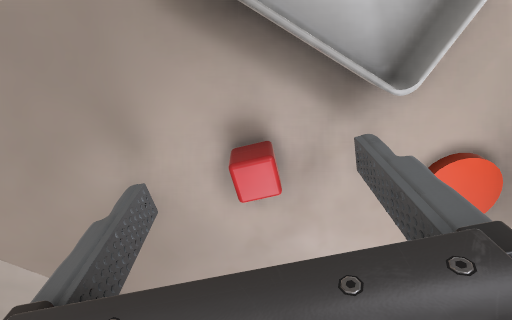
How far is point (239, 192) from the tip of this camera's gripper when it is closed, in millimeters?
14

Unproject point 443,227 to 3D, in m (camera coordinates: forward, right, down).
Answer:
(0.080, 0.052, 0.019)

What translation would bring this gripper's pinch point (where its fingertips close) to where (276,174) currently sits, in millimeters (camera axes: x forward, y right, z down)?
(4, 14, -1)

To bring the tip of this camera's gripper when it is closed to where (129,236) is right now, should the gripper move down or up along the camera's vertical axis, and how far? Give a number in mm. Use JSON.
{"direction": "down", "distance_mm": 25}

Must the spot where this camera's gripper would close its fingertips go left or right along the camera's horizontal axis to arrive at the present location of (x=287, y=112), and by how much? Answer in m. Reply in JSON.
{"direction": "right", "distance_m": 0.021}

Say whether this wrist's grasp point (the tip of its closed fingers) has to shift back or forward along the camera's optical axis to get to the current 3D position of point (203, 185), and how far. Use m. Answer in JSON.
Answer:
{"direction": "forward", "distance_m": 0.035}

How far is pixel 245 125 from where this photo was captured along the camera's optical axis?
17.1 cm

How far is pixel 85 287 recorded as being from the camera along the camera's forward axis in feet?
0.31

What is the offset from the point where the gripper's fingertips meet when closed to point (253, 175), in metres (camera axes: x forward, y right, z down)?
(0.003, 0.002, 0.000)

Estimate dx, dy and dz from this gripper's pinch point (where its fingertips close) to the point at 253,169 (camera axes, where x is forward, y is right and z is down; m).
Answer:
(0.002, 0.002, -0.004)

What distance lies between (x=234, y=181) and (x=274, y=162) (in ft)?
0.08

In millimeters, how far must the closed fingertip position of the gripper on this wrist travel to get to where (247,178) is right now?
5

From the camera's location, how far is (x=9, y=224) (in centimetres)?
19.9

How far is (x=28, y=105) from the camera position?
0.536 ft

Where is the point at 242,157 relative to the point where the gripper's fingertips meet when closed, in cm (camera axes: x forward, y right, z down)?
(0.6, -0.5, -1.0)

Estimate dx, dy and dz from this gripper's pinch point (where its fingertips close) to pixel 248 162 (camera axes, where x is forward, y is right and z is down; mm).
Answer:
(1, -1, -7)

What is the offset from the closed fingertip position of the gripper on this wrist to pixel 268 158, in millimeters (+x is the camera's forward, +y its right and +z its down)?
(0, 10, -10)

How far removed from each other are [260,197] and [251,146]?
3.1cm

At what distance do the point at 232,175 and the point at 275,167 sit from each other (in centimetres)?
2.4

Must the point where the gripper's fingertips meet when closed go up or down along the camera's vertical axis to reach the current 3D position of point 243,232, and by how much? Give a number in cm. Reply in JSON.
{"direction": "down", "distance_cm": 4.3}
